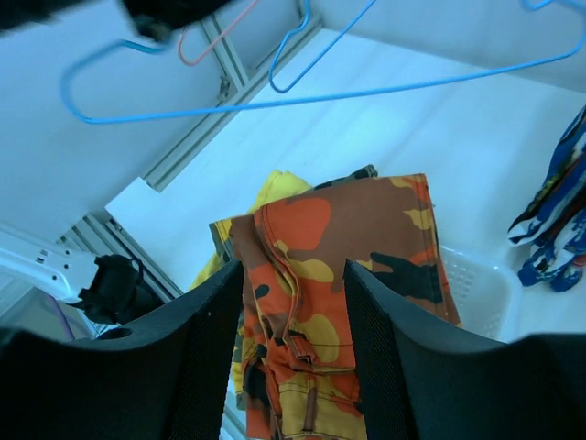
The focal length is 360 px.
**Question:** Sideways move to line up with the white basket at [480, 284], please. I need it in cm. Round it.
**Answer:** 22 right

